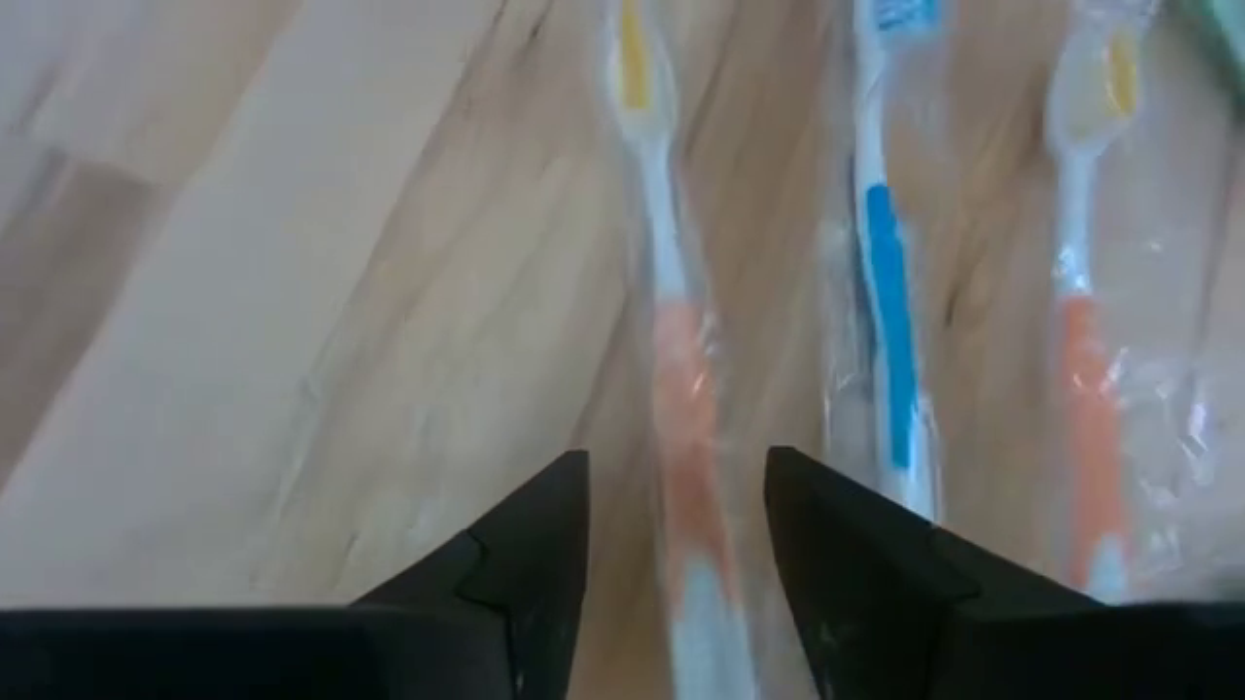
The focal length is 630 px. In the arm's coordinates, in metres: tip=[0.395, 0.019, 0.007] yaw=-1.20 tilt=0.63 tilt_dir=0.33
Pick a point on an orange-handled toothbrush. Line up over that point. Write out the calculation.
Orange-handled toothbrush: pixel (670, 370)
Going straight down, the gripper lands at: (675, 474)
Gap right in the picture ~ -0.002 m
Gap up in the picture ~ 0.021 m
Picture right, in the arm's axes = (cos(yaw), sin(yaw)) = (cos(-1.20), sin(-1.20)) = (0.362, -0.932)
Picture up, in the arm's axes = (-sin(yaw), cos(yaw)) = (0.932, 0.362)
Move = gap right * picture right + gap up * picture up = -0.002 * (0.362, -0.932) + 0.021 * (0.932, 0.362) = (0.019, 0.009) m
Goal = tip + move = (0.395, 0.019) + (0.019, 0.009) = (0.414, 0.028) m
Distance to move = sqrt(0.019**2 + 0.009**2) = 0.021 m
Lined up before moving (within 0.02 m)? 0.021 >= 0.02, so no
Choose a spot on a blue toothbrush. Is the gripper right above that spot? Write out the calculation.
Blue toothbrush: pixel (886, 292)
Going straight down, the gripper lands at: (675, 474)
Gap right in the picture ~ 0.045 m
Gap up in the picture ~ 0.037 m
Picture right, in the arm's axes = (cos(yaw), sin(yaw)) = (cos(-1.20), sin(-1.20)) = (0.362, -0.932)
Picture up, in the arm's axes = (-sin(yaw), cos(yaw)) = (0.932, 0.362)
Move = gap right * picture right + gap up * picture up = 0.045 * (0.362, -0.932) + 0.037 * (0.932, 0.362) = (0.051, -0.029) m
Goal = tip + move = (0.395, 0.019) + (0.051, -0.029) = (0.446, -0.010) m
Distance to move = sqrt(0.051**2 + (-0.029)**2) = 0.059 m
Lined up (within 0.02 m)? 0.059 >= 0.02, so no
